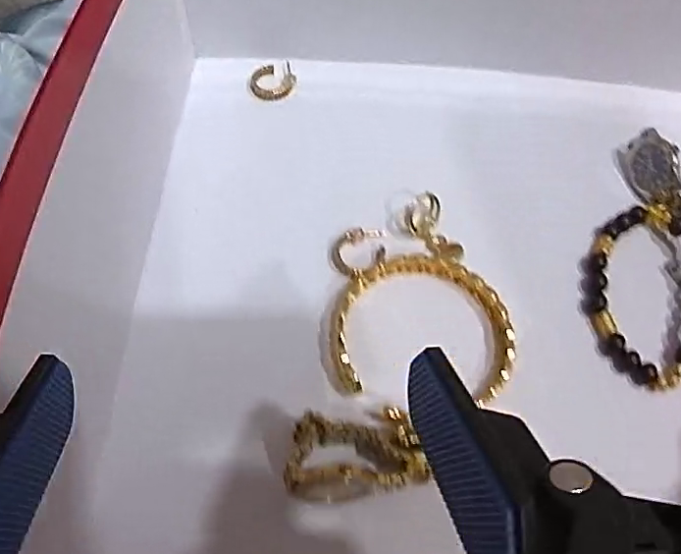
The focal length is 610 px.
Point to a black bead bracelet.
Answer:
(634, 300)

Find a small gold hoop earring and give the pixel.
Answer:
(262, 76)

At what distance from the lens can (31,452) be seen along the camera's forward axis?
9.0 centimetres

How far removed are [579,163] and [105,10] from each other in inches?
7.38

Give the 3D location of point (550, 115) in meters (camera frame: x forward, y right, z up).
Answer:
(0.244, 0.092, 0.066)

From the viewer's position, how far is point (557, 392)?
189 mm

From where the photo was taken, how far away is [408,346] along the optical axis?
19.4cm

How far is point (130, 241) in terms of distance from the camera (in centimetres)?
18.5

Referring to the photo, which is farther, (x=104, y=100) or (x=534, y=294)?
(x=534, y=294)

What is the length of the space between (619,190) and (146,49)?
0.623 ft

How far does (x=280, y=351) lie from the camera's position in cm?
19.1

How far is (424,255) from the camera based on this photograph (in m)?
0.210

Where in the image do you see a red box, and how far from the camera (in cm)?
(2,249), 11.0 cm

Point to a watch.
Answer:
[664,176]

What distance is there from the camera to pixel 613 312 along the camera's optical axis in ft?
0.665

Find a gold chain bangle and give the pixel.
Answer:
[419, 316]

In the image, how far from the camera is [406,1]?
22.2cm

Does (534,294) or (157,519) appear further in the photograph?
(534,294)

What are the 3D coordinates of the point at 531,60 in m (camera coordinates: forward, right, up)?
(0.246, 0.087, 0.092)

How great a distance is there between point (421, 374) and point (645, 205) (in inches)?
6.07

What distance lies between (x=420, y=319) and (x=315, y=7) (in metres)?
0.129

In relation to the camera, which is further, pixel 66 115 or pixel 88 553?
pixel 88 553
